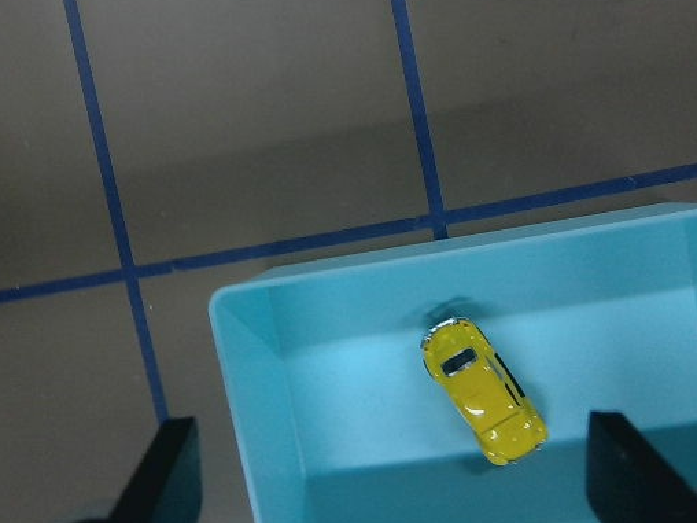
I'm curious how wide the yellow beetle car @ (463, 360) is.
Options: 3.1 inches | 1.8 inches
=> 1.8 inches
